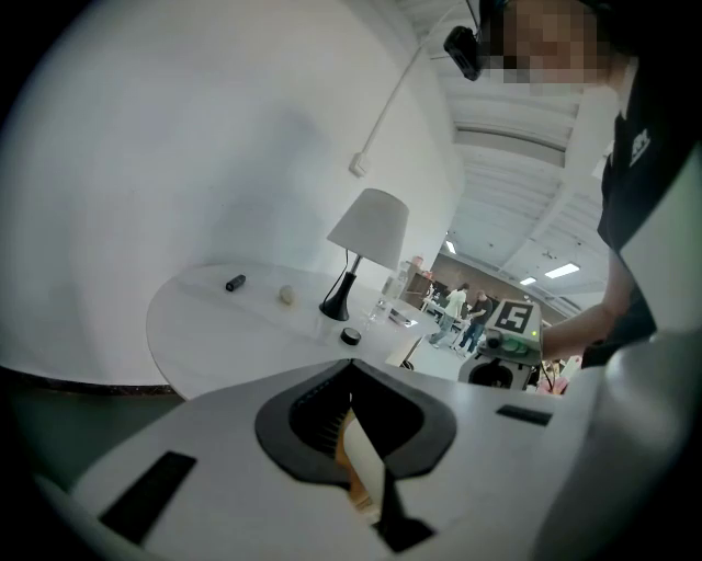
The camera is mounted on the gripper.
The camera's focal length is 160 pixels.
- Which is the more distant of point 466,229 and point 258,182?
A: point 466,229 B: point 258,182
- A: point 466,229
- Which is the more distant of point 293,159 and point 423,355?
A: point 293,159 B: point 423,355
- B: point 423,355
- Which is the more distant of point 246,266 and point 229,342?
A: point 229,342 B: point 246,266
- B: point 246,266
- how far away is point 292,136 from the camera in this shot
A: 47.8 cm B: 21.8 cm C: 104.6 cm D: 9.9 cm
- A: 47.8 cm
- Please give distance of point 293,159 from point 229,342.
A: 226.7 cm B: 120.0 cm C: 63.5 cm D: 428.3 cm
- C: 63.5 cm
